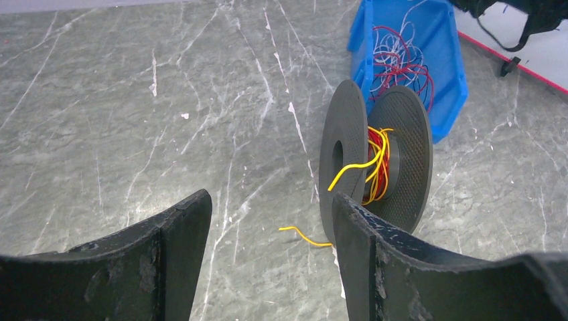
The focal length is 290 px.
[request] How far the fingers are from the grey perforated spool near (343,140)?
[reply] 19.0 centimeters
